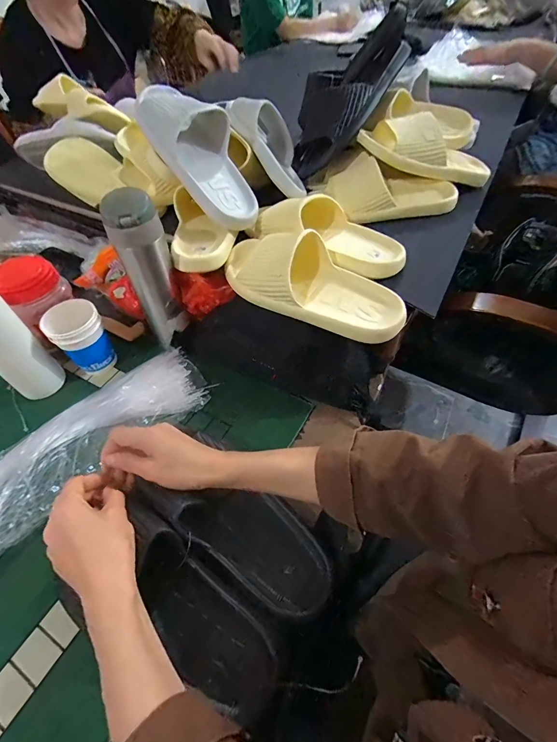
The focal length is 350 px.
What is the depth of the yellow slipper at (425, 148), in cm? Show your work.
Opposite edges: (356, 138), (489, 169)
True span parallel to the image plane ≈ 22.4 cm
Apparent span = √((489 − 356)² + (169 − 138)²) = 137 px
Distance = focal length × true span / apparent span = 350 × 22.4 / 137 = 57.2 cm
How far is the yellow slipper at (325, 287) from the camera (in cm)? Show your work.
Opposite edges: (231, 252), (407, 315)
True span parallel to the image plane ≈ 24.0 cm
Apparent span = √((407 − 231)² + (315 − 252)²) = 187 px
Distance = focal length × true span / apparent span = 350 × 24.0 / 187 = 44.9 cm
